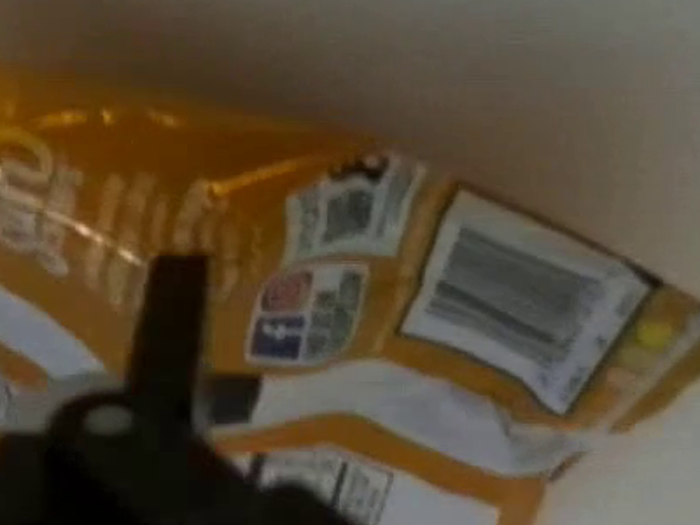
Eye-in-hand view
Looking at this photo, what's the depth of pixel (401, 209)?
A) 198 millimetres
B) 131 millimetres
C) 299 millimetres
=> A)
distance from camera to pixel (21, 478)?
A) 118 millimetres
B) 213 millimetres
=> A)
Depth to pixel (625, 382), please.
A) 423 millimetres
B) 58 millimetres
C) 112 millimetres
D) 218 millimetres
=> D)
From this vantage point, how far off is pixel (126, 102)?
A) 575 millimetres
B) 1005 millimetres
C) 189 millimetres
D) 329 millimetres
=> C)
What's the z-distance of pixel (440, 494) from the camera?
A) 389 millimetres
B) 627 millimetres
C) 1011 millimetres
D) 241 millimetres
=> D)
